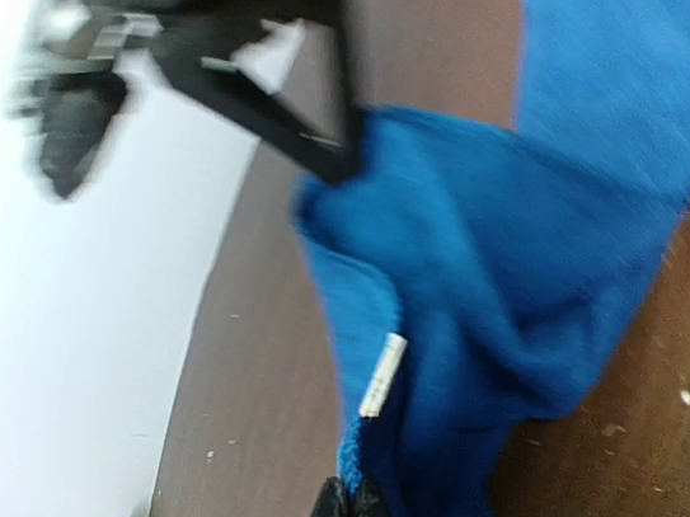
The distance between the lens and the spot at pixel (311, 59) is 44.7 centimetres.
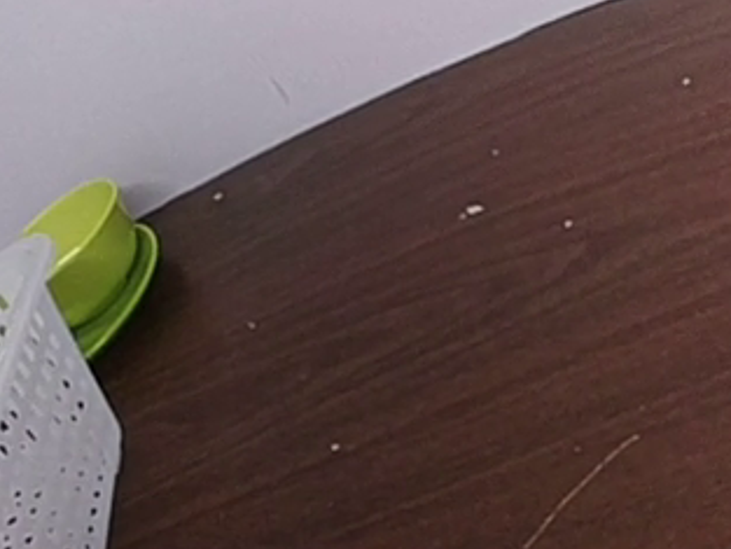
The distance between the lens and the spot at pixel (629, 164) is 36.2 centimetres.
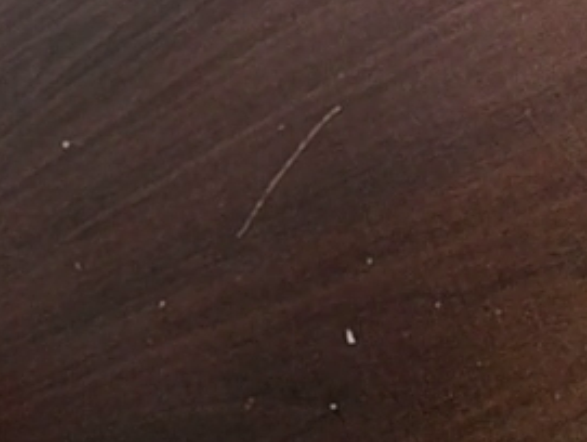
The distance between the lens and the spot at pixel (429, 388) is 20.7 centimetres.
